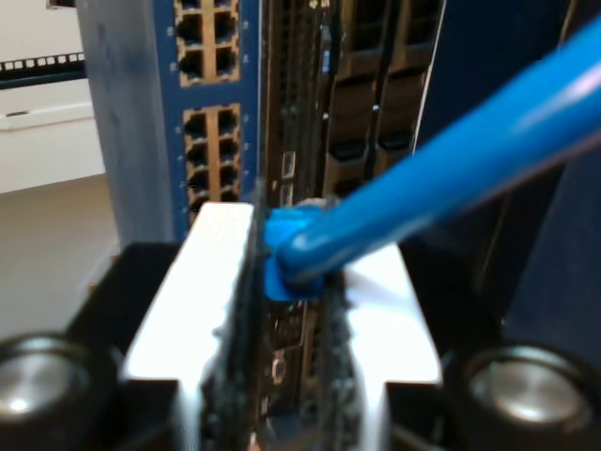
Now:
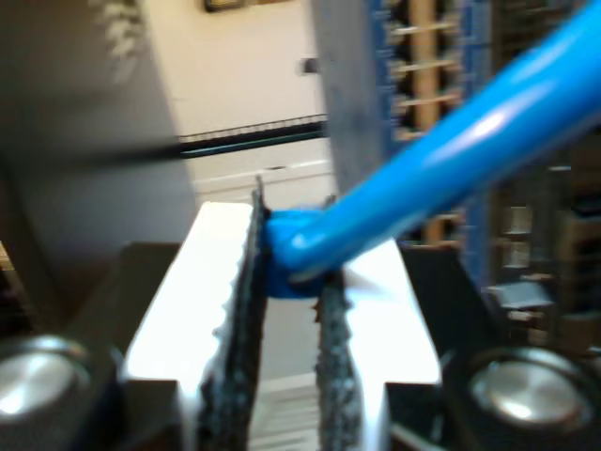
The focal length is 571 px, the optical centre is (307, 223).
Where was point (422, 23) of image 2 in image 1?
out of view
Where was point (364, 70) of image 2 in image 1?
[140, 11]
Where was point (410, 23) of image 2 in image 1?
out of view
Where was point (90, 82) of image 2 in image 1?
out of view
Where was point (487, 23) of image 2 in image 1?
out of view
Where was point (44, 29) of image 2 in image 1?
out of view
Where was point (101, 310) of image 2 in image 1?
on the gripper
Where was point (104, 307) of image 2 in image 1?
on the gripper
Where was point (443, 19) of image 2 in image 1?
out of view
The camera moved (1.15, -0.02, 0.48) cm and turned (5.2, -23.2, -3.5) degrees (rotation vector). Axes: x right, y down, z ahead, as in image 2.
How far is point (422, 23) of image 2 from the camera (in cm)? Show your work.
Match in image 1: out of view, so can't triangulate
Depth: about 22.6 cm
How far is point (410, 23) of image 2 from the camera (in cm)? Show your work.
Match in image 1: out of view, so can't triangulate
Depth: about 22.6 cm
